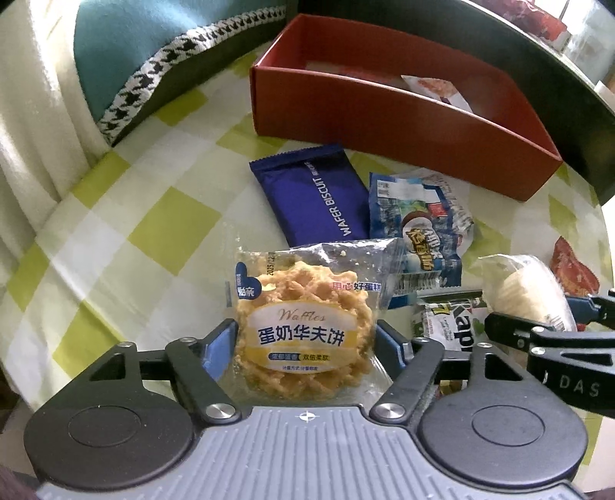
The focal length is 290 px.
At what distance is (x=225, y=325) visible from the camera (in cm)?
12.6

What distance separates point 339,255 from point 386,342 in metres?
0.052

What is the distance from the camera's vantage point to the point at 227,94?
0.863 feet

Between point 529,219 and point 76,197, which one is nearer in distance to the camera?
point 76,197

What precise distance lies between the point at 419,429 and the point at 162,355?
8.5cm

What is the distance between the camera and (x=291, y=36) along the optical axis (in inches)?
9.40

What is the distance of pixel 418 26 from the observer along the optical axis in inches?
10.70

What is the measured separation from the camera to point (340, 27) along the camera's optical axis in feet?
0.876

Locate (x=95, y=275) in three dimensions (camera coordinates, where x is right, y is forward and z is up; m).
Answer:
(-0.156, 0.169, -0.013)

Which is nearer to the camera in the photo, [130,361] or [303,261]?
[130,361]

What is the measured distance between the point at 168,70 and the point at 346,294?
249 millimetres

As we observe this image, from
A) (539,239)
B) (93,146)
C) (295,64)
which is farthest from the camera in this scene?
(295,64)

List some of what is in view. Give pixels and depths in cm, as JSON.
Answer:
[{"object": "waffle packet", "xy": [304, 319], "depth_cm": 12.9}]

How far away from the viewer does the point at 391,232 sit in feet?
0.601

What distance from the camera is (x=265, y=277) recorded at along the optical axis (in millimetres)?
139

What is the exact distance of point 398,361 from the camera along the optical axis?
0.100 m

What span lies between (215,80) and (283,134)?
137 mm

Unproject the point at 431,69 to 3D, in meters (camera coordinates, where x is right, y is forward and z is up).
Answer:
(0.160, 0.288, 0.245)
